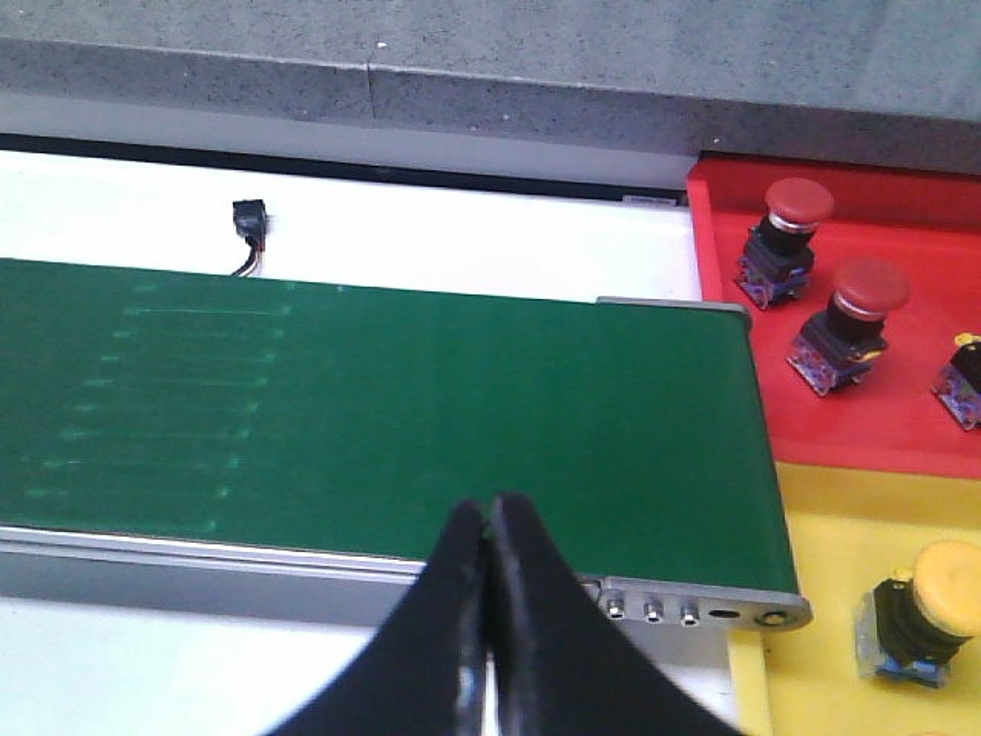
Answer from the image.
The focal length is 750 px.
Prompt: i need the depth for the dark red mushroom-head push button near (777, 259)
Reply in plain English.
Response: The dark red mushroom-head push button near (777, 259) lies at roughly 454 millimetres from the camera.

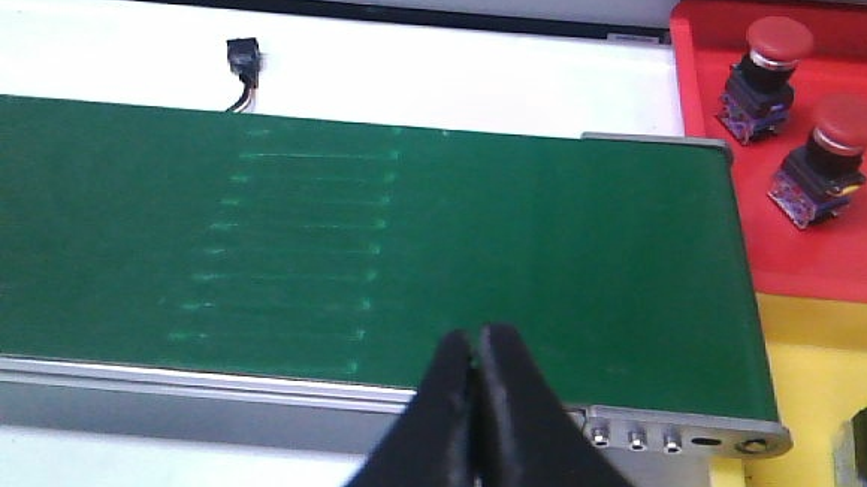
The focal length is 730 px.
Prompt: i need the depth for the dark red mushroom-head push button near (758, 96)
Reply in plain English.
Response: The dark red mushroom-head push button near (758, 96) lies at roughly 454 millimetres from the camera.

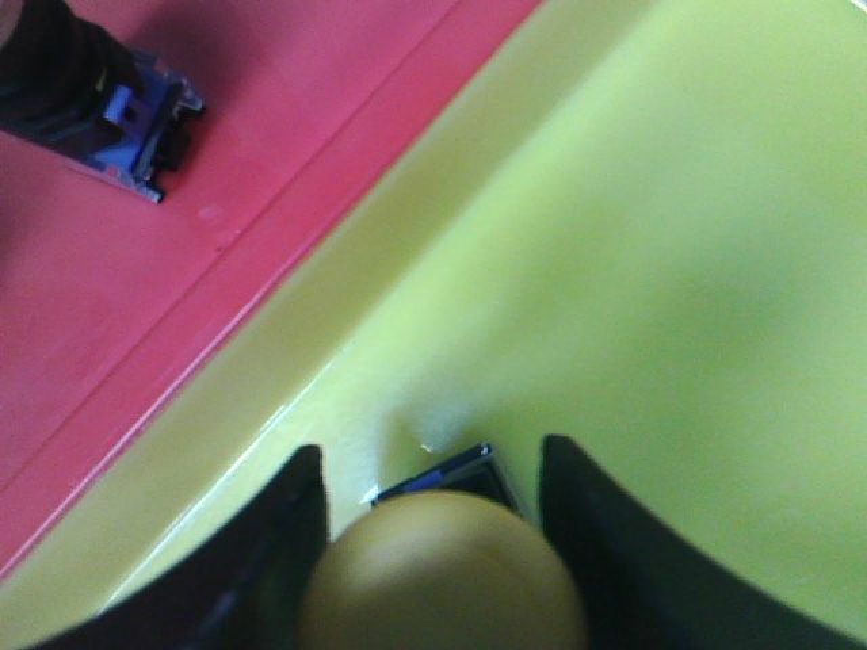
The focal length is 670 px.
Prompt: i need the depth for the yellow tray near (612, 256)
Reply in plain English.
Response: The yellow tray lies at roughly 167 millimetres from the camera.

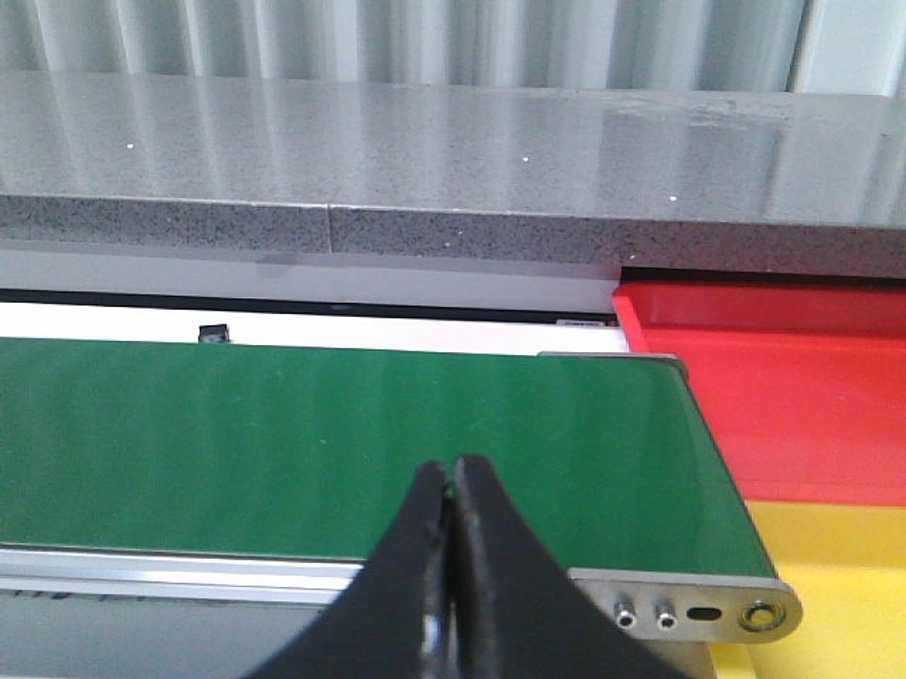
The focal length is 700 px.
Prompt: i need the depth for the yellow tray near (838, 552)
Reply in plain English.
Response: The yellow tray lies at roughly 333 millimetres from the camera.

